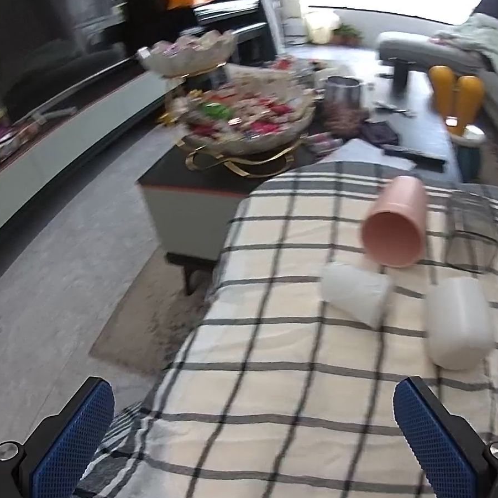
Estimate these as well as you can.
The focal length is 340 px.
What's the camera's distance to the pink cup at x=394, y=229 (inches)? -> Close to 14 in.
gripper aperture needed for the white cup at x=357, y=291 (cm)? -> roughly 4 cm
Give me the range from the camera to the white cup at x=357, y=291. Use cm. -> That's 29 cm.
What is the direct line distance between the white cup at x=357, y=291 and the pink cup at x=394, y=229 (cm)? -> About 10 cm apart.
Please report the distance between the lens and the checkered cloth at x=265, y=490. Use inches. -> Looks like 9 in.
